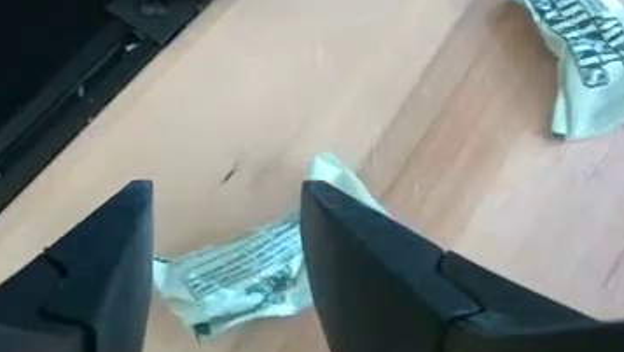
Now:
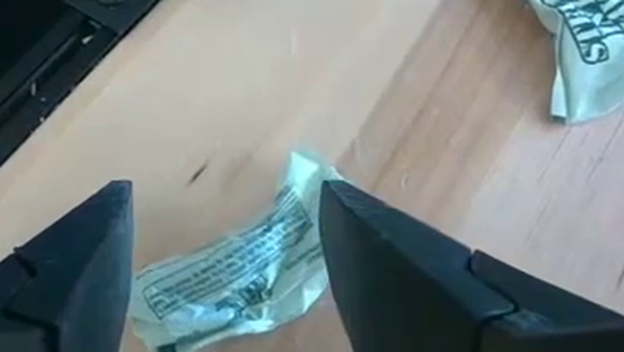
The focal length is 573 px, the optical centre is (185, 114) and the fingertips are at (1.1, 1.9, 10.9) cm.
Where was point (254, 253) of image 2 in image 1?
[280, 246]
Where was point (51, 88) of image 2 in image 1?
[98, 91]
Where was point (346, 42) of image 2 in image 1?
[368, 58]
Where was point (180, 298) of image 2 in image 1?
[215, 283]
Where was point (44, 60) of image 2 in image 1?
[91, 65]
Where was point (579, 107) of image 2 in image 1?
[578, 126]
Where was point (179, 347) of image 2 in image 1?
[212, 325]
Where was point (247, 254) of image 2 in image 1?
[274, 246]
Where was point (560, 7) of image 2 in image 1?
[565, 34]
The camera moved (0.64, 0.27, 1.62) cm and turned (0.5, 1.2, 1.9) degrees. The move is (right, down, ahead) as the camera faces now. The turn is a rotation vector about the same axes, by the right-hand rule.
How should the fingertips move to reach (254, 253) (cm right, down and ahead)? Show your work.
Match in image 1: (280, 246)
Lens distortion: small
With the camera's turn undone = (280, 246) rotated by (-0.5, -1.2, -1.9) degrees = (272, 248)
Shift in x = 272 − 254 = 18 px
Pixels from centre = 272 − 185 = 87 px
Depth = (focal length × move right − pixels from centre × move ahead) ÷ shift = (573 × 0.64 − 87 × 1.62) ÷ 18 = (366.72 − 140.94) ÷ 18 = 225.78 ÷ 18 = 12.5 cm
Right of the camera = (x − centre x) × depth ÷ focal length = (254 − 185) × 12.5 ÷ 573 = 1.5 cm
Down from the camera = (y − centre y) × depth ÷ focal length = (253 − 114) × 12.5 ÷ 573 = 3.0 cm
Offset = (right, down, depth) − fingertips = (1.5, 3.0, 12.5) − (1.1, 1.9, 10.9) = (0.4, 1.1, 1.6) cm
Between the fingers? maybe
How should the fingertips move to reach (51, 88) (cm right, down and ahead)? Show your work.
Match in image 1: (98, 91)
Lens distortion: small
With the camera's turn undone = (98, 91) rotated by (-0.5, -1.2, -1.9) degrees = (85, 99)
Shift in x = 85 − 51 = 34 px
Pixels from centre = 85 − 185 = -100 px
Depth = (focal length × move right − pixels from centre × move ahead) ÷ shift = (573 × 0.64 − (-100) × 1.62) ÷ 34 = (366.72 − (-162)) ÷ 34 = 528.72 ÷ 34 = 15.6 cm
Right of the camera = (x − centre x) × depth ÷ focal length = (51 − 185) × 15.6 ÷ 573 = -3.6 cm
Down from the camera = (y − centre y) × depth ÷ focal length = (88 − 114) × 15.6 ÷ 573 = -0.7 cm
Offset = (right, down, depth) − fingertips = (-3.6, -0.7, 15.6) − (1.1, 1.9, 10.9) = (-4.7, -2.6, 4.7) cm
Between the fingers? no
